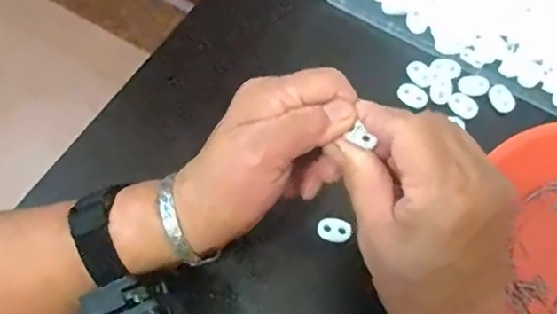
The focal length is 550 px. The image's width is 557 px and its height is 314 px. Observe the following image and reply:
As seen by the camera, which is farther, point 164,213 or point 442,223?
point 164,213

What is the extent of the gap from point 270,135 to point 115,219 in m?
0.099

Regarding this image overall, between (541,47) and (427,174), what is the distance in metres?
0.238

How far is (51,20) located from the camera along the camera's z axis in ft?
5.358

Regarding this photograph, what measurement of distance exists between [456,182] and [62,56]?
1.656m

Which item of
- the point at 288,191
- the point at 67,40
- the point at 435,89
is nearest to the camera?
the point at 288,191

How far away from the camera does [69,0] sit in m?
1.617

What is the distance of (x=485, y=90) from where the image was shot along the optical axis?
41.7 cm

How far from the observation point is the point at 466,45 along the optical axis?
42.3cm

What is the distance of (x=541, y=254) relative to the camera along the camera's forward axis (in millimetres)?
367

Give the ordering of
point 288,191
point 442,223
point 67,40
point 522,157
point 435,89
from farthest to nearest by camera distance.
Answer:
point 67,40
point 435,89
point 522,157
point 288,191
point 442,223

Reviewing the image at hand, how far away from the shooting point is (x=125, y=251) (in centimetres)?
29.0

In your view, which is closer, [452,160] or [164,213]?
[452,160]

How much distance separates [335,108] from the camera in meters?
0.283

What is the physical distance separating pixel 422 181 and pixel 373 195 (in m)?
0.030

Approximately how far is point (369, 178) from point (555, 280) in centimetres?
17.3

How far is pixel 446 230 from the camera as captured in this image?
242mm

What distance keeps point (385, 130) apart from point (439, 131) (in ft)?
0.081

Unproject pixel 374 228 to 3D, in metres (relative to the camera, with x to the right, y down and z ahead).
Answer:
(0.046, 0.034, 0.266)

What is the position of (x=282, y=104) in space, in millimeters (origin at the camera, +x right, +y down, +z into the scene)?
(2, -27, 279)

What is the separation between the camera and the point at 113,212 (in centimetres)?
30.0

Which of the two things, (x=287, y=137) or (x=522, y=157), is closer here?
(x=287, y=137)

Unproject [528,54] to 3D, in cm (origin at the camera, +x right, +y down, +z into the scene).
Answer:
(19.0, -7.8, 42.0)
